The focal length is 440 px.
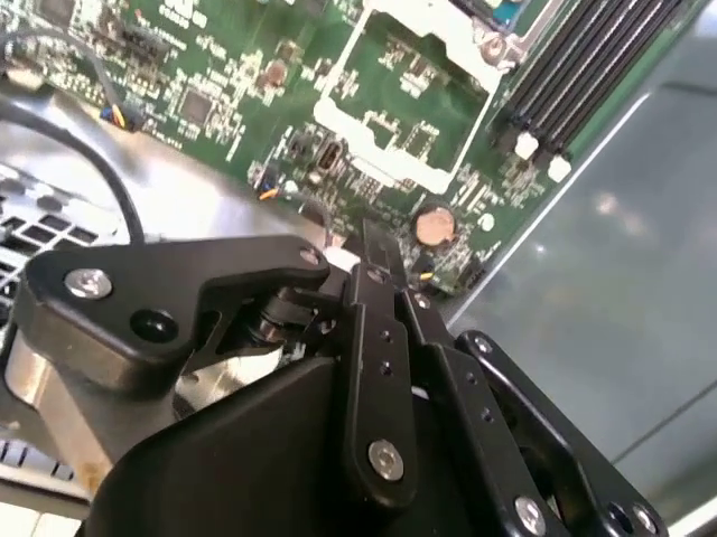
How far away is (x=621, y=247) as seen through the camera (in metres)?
0.169

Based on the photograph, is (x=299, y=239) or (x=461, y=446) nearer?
(x=461, y=446)

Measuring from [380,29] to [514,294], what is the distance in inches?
5.22

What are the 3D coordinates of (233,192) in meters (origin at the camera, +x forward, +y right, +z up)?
(0.224, -0.063, 0.038)

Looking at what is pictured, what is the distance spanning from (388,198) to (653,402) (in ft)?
0.443

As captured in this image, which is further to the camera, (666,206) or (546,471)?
(666,206)

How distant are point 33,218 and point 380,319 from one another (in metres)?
0.191

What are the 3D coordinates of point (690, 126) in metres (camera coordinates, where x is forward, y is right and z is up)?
(0.166, 0.126, 0.053)

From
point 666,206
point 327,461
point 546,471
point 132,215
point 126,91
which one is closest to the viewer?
point 327,461

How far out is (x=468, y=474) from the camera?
0.074m

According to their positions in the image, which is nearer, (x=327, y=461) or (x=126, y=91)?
(x=327, y=461)

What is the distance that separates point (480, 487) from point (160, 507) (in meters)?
0.047

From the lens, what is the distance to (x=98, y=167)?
203 millimetres

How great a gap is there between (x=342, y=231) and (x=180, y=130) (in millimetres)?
87

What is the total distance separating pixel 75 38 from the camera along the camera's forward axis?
173 mm

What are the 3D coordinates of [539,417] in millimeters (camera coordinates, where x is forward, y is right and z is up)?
(100, 41, -34)

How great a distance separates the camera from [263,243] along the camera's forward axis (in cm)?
10.6

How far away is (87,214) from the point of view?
0.737 feet

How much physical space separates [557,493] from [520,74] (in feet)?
0.549

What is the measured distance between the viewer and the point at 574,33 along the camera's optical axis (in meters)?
0.183

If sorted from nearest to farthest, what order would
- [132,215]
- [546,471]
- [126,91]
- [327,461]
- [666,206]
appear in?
[327,461] < [546,471] < [666,206] < [126,91] < [132,215]

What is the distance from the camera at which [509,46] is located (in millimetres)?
182

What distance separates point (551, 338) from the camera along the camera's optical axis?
0.177 m
